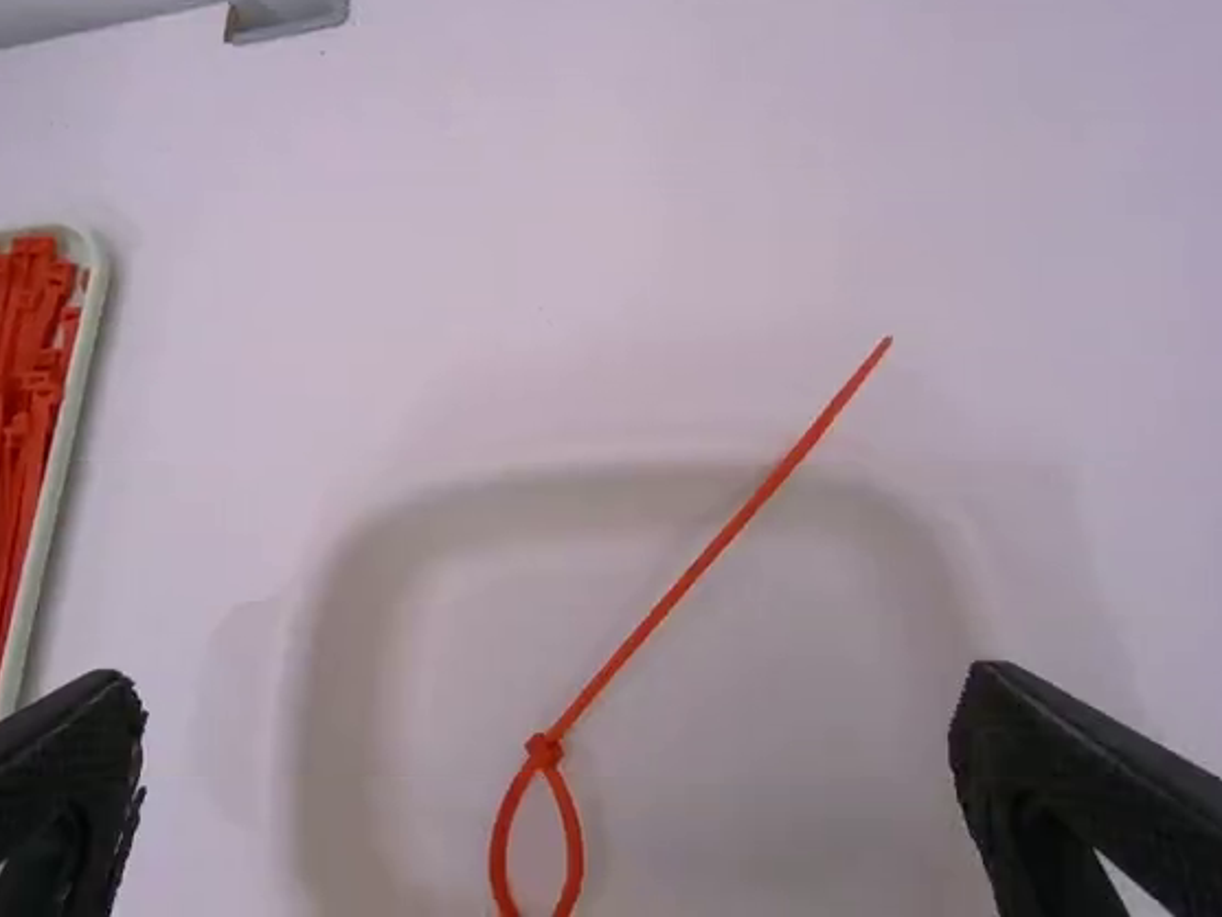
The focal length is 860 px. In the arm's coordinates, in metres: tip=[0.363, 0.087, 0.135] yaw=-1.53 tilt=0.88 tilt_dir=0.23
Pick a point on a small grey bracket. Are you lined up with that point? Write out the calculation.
Small grey bracket: pixel (290, 20)
Spot straight below the gripper: (689, 749)
Error right in the image ≈ -0.172 m
Error up in the image ≈ 0.332 m
Image right, in the arm's axes = (cos(yaw), sin(yaw)) = (cos(-1.53), sin(-1.53)) = (0.041, -0.999)
Image up, in the arm's axes = (-sin(yaw), cos(yaw)) = (0.999, 0.041)
Move = error right × image right + error up × image up = -0.172 × (0.041, -0.999) + 0.332 × (0.999, 0.041) = (0.325, 0.185) m
Target = tip + move = (0.363, 0.087) + (0.325, 0.185) = (0.688, 0.272) m
Length of the move = √(0.325² + 0.185²) = 0.374 m
Lined up (within 0.02 m)? 0.374 ≥ 0.02, so no
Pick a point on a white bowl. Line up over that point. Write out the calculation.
White bowl: pixel (391, 589)
Spot straight below the gripper: (689, 749)
Error right in the image ≈ -0.089 m
Error up in the image ≈ 0.048 m
Image right, in the arm's axes = (cos(yaw), sin(yaw)) = (cos(-1.53), sin(-1.53)) = (0.041, -0.999)
Image up, in the arm's axes = (-sin(yaw), cos(yaw)) = (0.999, 0.041)
Move = error right × image right + error up × image up = -0.089 × (0.041, -0.999) + 0.048 × (0.999, 0.041) = (0.044, 0.091) m
Target = tip + move = (0.363, 0.087) + (0.044, 0.091) = (0.407, 0.178) m
Length of the move = √(0.044² + 0.091²) = 0.101 m
Already lined up (within 0.02 m)? 0.101 ≥ 0.02, so no
